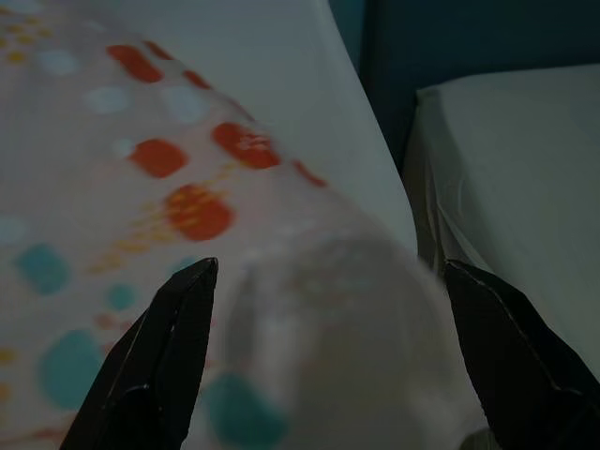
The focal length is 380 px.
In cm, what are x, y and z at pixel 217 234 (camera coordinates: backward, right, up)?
(-18.4, -3.9, -0.7)

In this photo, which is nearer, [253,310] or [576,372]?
[576,372]

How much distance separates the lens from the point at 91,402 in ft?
0.22

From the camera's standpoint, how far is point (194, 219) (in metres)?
0.19

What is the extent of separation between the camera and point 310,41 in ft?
1.34

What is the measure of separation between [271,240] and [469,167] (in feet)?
0.96

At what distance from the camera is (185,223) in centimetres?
18.6

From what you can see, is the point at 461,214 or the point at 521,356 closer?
the point at 521,356

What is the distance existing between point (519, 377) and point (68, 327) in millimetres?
161

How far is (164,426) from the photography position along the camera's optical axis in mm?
71

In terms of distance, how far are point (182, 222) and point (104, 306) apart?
0.05m

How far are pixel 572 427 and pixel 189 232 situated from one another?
156 millimetres

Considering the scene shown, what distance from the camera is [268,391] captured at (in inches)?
6.09

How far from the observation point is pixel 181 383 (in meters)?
0.08

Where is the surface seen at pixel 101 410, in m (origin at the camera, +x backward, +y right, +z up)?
(-0.064, -0.033, -0.032)

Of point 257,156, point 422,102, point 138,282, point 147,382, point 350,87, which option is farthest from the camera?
point 422,102

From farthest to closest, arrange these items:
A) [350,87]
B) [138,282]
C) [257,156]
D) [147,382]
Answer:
[350,87] > [257,156] > [138,282] > [147,382]

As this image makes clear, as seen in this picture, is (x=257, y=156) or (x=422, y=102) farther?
(x=422, y=102)

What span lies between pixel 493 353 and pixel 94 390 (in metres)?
0.08

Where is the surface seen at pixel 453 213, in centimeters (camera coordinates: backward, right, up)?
(-38.6, 15.8, 0.8)

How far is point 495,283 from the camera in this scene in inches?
3.62

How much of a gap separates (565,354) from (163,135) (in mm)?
200

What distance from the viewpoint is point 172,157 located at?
0.20 m
